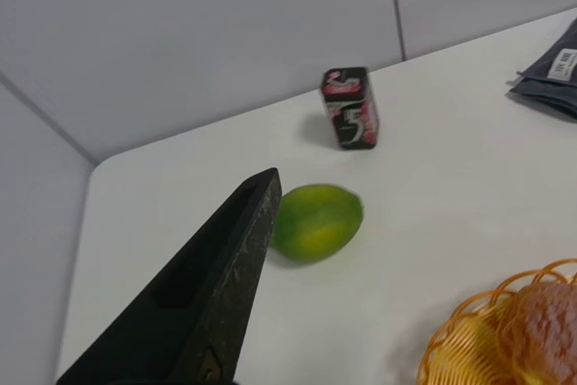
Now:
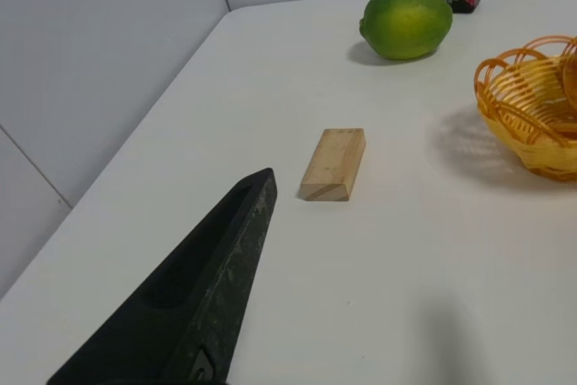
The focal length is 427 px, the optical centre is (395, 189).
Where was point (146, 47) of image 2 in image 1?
[22, 310]
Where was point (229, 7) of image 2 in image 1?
[93, 161]
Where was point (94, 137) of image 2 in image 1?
out of view
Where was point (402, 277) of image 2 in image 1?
out of view
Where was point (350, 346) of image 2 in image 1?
out of view
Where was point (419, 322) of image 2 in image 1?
out of view
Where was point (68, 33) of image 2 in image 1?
out of view
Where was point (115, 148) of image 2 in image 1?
out of view
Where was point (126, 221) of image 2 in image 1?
out of view
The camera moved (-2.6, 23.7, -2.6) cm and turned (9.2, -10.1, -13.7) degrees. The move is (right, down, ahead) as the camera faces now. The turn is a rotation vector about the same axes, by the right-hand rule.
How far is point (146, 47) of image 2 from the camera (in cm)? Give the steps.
Same point in image 1: (22, 310)
Lens distortion: too large to triangulate
Estimated depth: about 42.6 cm
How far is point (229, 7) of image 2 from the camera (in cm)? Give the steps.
Same point in image 1: (93, 161)
Lens distortion: small
With the camera's turn undone = (93, 161) rotated by (-9.2, 10.1, 13.7) degrees = (201, 174)
Disparity in y = 174 - 7 = 167 px
Pixels from centre = 174 - 189 = -15 px
Depth = (focal length * move down - pixels from centre * move ahead) / disparity = (427 * 23.7 - (-15) * (-2.6)) / 167 = (10119.9 - 39) / 167 = 10080.9 / 167 = 60.4 cm
